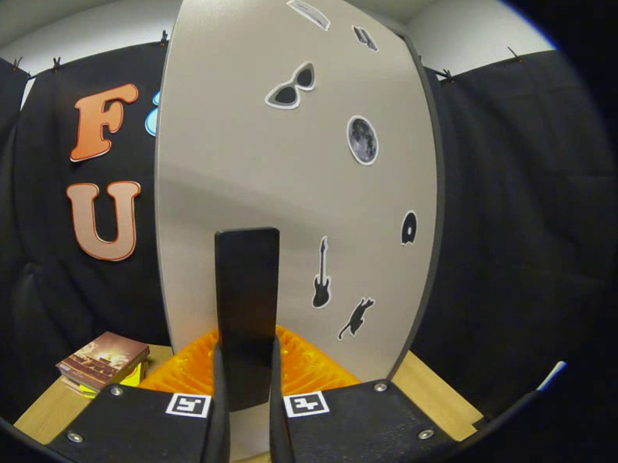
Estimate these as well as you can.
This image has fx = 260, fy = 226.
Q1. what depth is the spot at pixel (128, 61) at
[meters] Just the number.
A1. 0.546

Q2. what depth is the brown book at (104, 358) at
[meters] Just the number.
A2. 0.400

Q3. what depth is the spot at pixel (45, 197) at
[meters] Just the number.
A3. 0.511

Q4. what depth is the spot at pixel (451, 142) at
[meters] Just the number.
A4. 0.872

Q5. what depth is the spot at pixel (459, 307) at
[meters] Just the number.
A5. 0.926

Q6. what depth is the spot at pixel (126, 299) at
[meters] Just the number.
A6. 0.636

